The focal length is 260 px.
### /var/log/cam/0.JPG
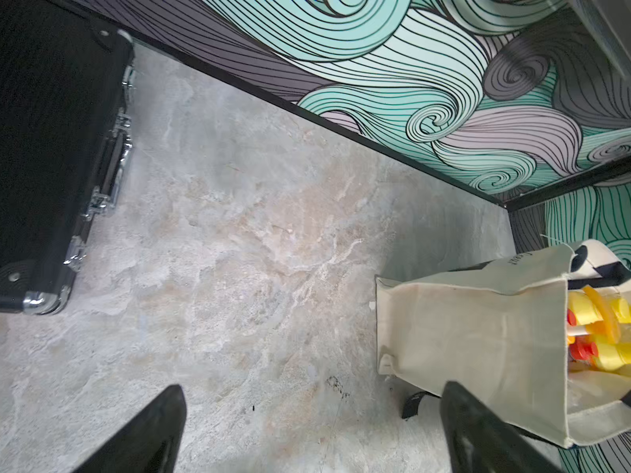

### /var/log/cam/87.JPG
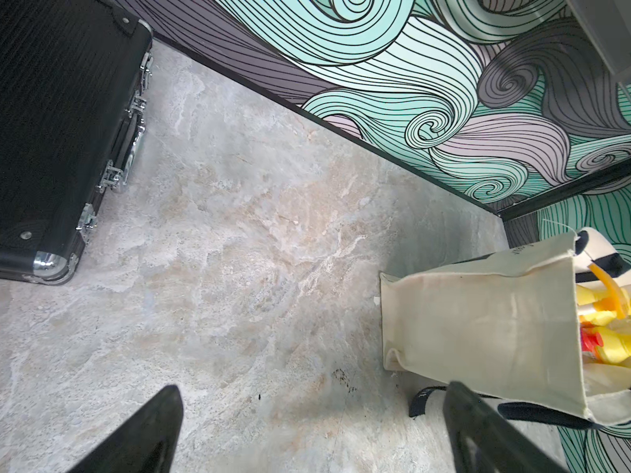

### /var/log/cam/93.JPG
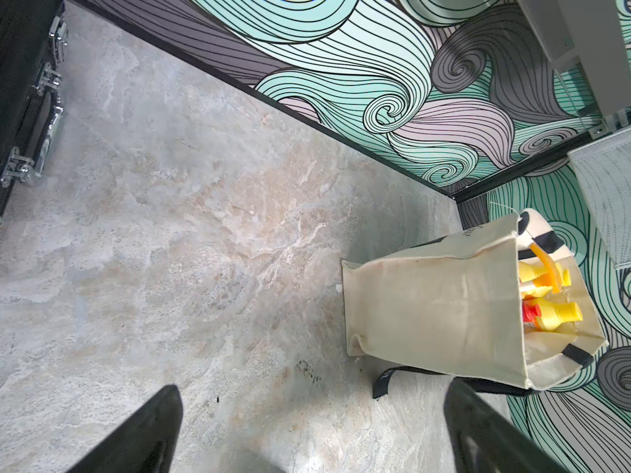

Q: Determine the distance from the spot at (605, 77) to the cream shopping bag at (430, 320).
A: 378mm
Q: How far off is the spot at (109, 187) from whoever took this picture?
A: 296mm
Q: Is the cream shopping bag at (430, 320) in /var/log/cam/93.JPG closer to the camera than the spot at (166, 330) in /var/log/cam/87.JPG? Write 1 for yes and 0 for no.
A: 0
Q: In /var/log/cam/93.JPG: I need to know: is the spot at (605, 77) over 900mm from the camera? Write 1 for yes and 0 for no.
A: 0
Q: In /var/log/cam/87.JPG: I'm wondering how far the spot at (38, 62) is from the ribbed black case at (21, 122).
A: 65mm
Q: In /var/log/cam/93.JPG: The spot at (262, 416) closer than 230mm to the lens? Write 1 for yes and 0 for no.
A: 0
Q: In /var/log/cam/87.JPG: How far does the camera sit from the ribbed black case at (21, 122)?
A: 227mm
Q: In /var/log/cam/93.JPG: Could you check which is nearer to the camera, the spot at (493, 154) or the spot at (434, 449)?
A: the spot at (434, 449)
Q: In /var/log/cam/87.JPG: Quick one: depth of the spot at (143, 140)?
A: 336mm
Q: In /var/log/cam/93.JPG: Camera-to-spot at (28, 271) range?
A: 237mm
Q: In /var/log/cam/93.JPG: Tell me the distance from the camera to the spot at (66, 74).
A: 305mm
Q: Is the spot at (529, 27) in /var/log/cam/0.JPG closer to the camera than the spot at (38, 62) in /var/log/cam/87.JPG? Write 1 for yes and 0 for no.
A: 0
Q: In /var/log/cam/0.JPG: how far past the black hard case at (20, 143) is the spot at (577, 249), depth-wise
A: 79mm
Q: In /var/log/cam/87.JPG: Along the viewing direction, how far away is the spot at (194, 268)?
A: 320mm
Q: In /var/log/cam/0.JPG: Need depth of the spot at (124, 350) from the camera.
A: 278mm
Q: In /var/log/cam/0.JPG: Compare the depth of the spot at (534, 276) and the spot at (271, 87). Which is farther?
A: the spot at (271, 87)
